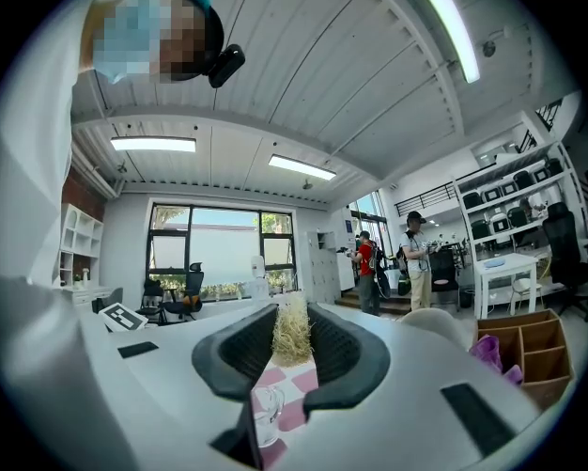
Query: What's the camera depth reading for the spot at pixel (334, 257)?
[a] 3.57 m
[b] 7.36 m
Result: a
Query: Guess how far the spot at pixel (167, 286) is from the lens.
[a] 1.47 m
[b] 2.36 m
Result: b
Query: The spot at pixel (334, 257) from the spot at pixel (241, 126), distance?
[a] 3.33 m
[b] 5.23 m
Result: a
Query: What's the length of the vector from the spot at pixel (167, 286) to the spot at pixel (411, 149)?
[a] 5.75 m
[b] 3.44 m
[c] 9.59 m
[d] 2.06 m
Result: a
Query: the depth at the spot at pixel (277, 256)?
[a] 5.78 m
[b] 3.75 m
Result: b
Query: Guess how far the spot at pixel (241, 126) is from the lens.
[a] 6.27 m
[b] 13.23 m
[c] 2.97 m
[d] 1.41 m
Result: d
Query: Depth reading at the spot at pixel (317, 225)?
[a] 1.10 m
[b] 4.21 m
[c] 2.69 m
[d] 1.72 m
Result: b
